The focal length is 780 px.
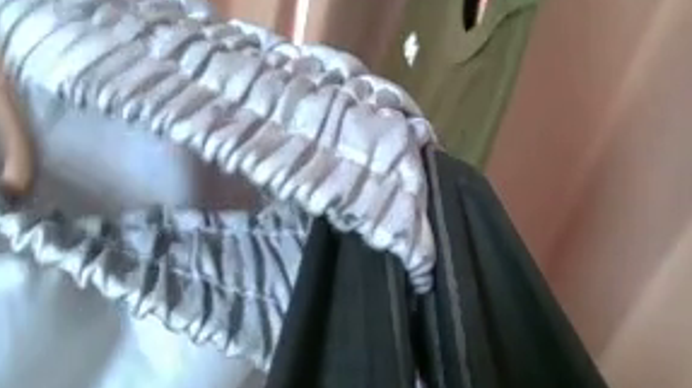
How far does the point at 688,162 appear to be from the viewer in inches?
25.42

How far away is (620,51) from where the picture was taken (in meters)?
0.608

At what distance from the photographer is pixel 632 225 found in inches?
27.96

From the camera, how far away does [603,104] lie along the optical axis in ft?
2.113

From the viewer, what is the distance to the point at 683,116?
0.621 meters

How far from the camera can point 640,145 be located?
25.81 inches

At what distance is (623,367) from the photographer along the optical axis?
820 mm
